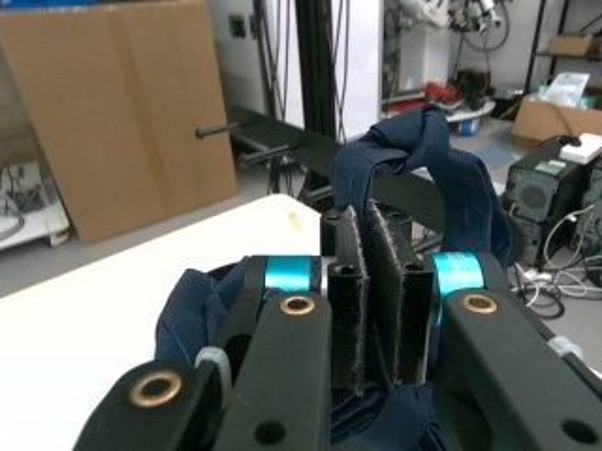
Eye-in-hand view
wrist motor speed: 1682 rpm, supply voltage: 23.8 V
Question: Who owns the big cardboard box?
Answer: Can't tell from the photo.

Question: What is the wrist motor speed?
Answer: The wrist motor speed is 1682 rpm.

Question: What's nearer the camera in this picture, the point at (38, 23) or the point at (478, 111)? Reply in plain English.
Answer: The point at (38, 23), I think.

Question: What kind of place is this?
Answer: It looks like a lab or workshop, with a white table, computer equipment and loose cables.

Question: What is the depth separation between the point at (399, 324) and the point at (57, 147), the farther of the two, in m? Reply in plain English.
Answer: The point at (57, 147) is 1.56 metres farther back.

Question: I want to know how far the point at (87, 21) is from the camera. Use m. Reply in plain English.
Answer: Depth: 1.50 metres.

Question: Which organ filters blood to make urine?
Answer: The kidney.

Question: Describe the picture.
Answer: A black gripper with two shiny teal bands holds dark blue fabric near a white table, with a large cardboard box and computer equipment in the background.

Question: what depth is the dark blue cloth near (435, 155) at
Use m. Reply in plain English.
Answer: The camera is 0.12 metres from the dark blue cloth near (435, 155).

